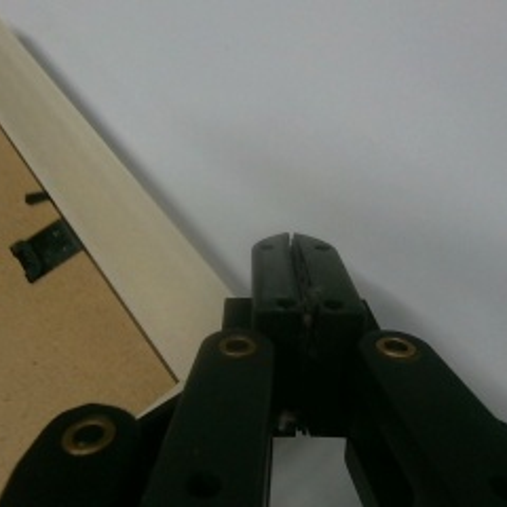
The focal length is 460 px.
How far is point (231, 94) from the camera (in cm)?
17.3
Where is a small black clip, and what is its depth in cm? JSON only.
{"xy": [47, 252], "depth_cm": 14.8}
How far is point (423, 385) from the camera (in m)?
0.064
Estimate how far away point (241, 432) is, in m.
0.056
